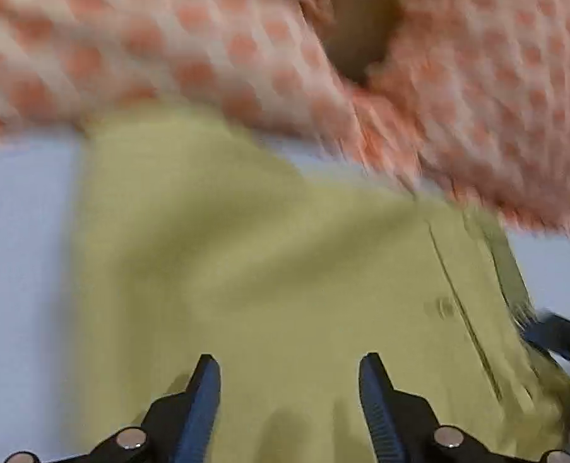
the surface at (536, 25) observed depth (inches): 12
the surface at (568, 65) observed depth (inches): 13
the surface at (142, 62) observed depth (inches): 9
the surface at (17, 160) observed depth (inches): 7
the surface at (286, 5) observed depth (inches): 11
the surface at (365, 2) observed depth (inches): 16
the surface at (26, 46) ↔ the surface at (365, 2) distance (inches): 15
